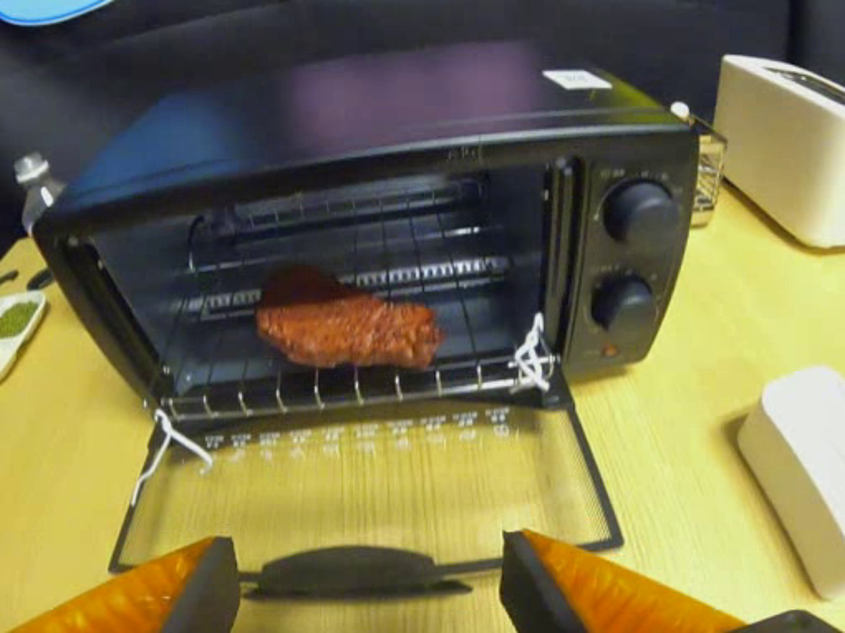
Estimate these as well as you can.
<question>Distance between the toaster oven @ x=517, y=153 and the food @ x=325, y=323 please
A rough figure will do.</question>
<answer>Straight line: 137 millimeters.</answer>
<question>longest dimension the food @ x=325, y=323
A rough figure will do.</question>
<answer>I'd guess 99 millimeters.</answer>
